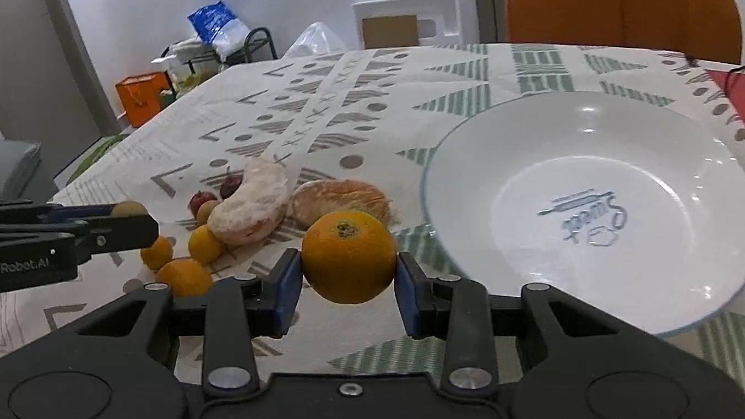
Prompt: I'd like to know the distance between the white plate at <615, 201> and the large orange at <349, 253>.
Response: 19.4 cm

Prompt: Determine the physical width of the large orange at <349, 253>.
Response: 3.0 cm

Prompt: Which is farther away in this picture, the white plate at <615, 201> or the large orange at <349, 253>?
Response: The white plate

